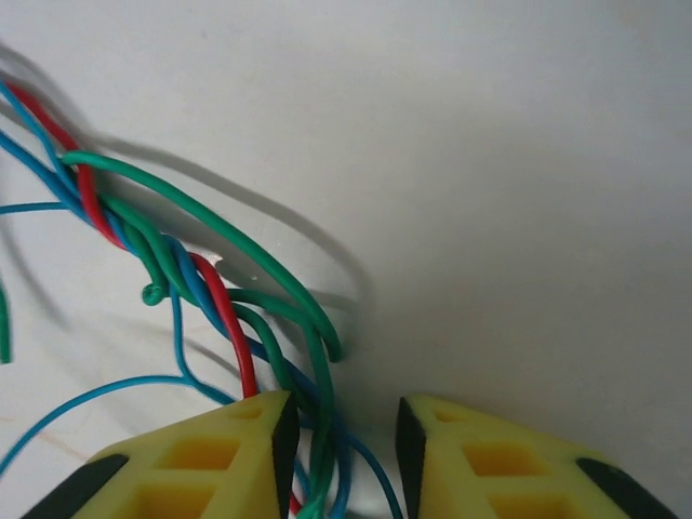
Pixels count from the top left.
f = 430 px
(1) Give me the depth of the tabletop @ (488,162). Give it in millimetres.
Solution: Looks like 78 mm.
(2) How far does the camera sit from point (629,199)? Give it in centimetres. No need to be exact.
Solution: Its depth is about 7 cm.
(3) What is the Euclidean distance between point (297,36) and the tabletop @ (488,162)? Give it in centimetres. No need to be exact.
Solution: Roughly 4 cm in a straight line.
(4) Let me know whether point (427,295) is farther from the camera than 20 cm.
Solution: no
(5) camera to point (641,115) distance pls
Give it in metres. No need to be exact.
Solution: Looks like 0.07 m.
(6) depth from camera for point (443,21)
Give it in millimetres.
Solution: It's about 75 mm away.
